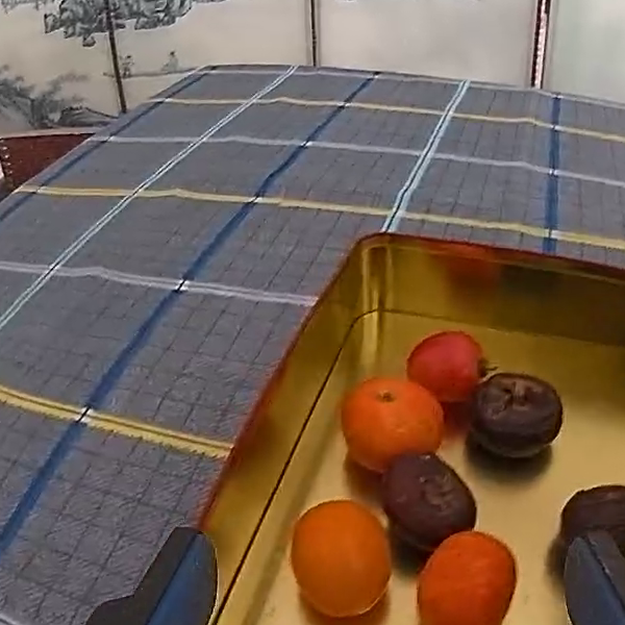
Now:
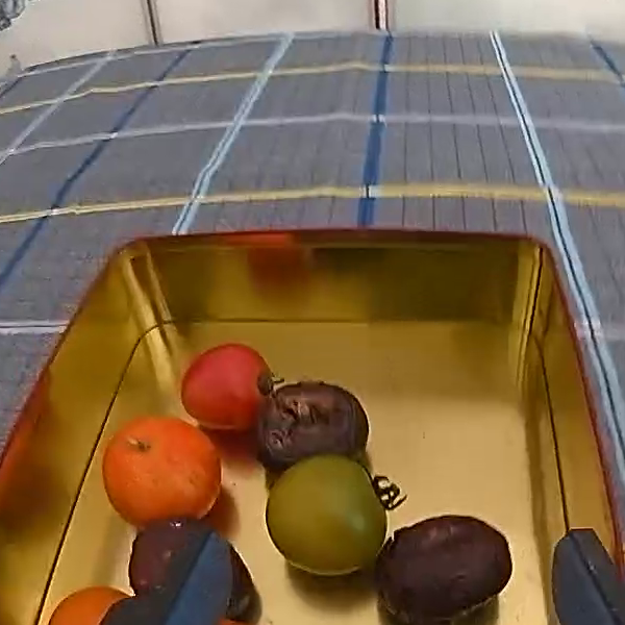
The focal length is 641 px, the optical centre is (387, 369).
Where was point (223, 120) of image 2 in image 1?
[414, 148]
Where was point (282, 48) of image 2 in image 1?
[460, 93]
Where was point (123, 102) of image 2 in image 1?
[314, 115]
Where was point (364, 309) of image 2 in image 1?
[554, 326]
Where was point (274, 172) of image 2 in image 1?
[466, 202]
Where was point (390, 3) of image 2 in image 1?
[547, 66]
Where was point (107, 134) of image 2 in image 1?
[303, 141]
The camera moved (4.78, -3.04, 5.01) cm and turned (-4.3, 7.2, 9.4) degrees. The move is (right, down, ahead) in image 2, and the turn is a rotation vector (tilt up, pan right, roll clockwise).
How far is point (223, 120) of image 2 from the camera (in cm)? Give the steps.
In image 1: (414, 148)
Lens distortion: too large to triangulate
Depth by eye ≈ 43.7 cm
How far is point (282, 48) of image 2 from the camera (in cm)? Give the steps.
In image 1: (460, 93)
Lens distortion: too large to triangulate
Depth by eye ≈ 55.7 cm
